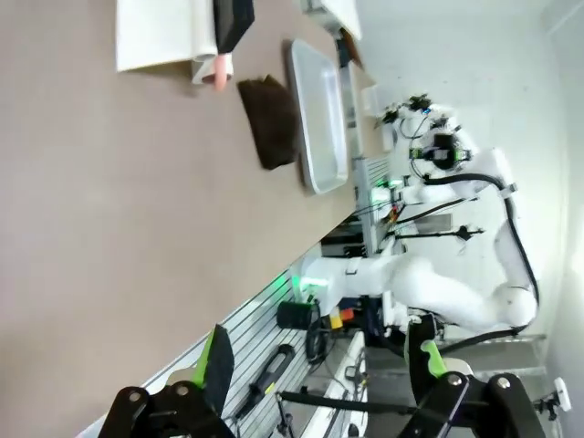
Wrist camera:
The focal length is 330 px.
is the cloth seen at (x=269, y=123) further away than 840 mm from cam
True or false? false
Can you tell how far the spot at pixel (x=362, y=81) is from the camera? I'd say 217.0 cm.
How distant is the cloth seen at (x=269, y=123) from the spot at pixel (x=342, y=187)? Looks like 48.2 cm.
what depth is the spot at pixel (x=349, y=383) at About 109.9 cm from the camera.
